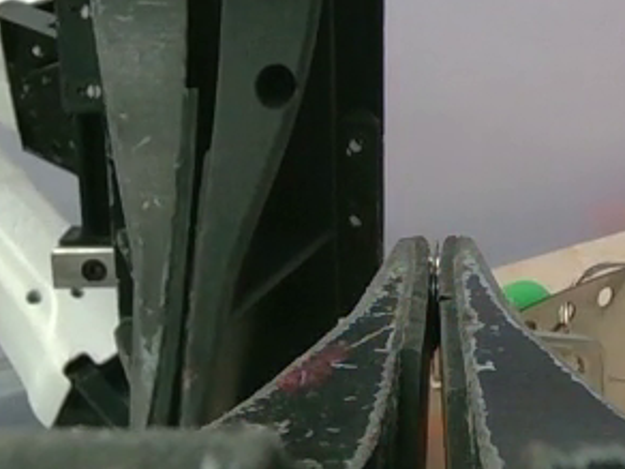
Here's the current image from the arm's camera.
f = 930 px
Operator: Work out how far the surface at (497, 67) is from the camera's viewpoint.
[A] 33.0 centimetres
[B] 113.7 centimetres
[C] 49.8 centimetres
[D] 75.3 centimetres
Robot: [D]
Operator: Tell me the distance between the camera and the surface at (412, 125).
[A] 76.5 centimetres
[B] 43.8 centimetres
Robot: [A]
Operator: How far off is the surface at (397, 198) from the surface at (412, 125)?
[A] 12.6 centimetres
[B] 6.5 centimetres
Robot: [B]
